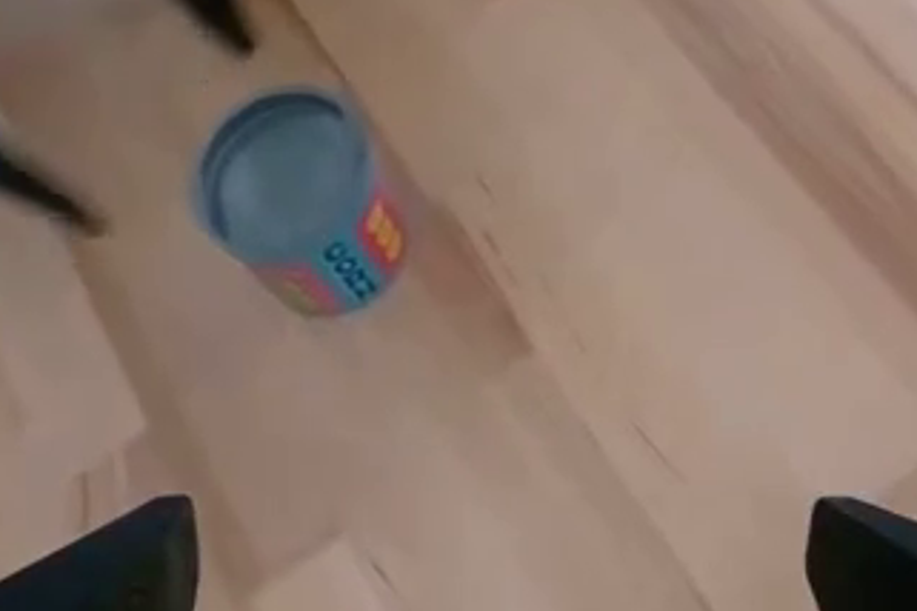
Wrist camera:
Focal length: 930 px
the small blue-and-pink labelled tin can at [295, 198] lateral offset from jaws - left by 5.7 cm
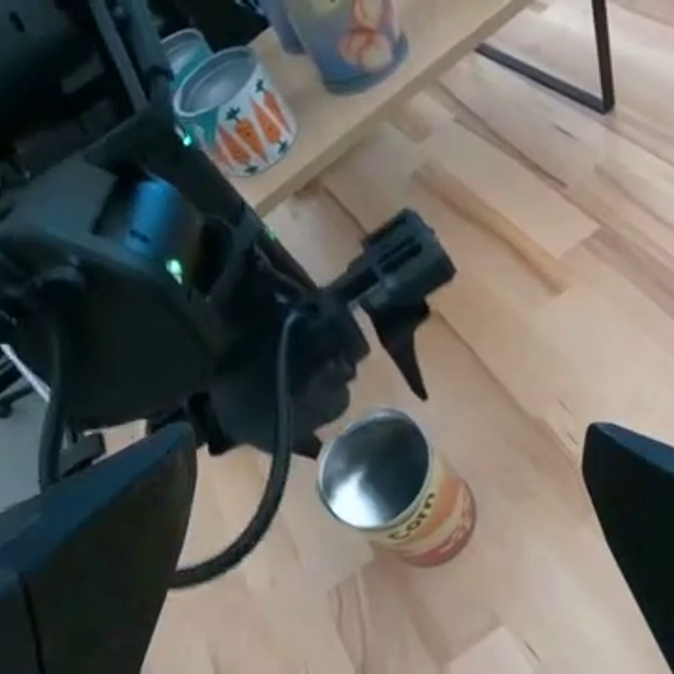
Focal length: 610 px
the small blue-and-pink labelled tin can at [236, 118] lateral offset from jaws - left by 8.0 cm
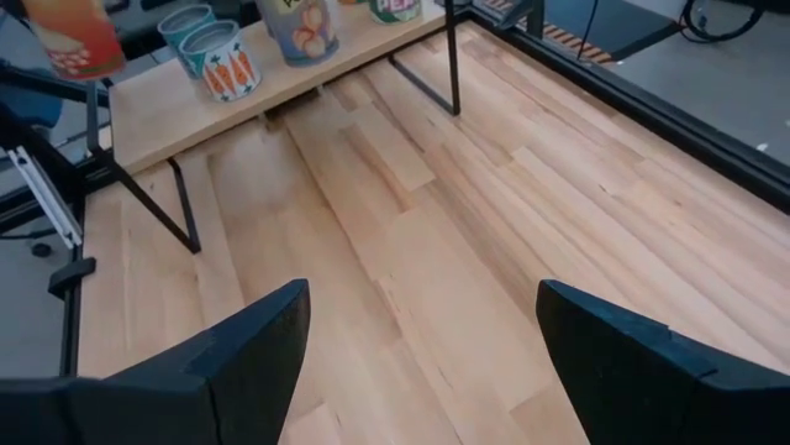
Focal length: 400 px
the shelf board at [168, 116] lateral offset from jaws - left by 26.0 cm
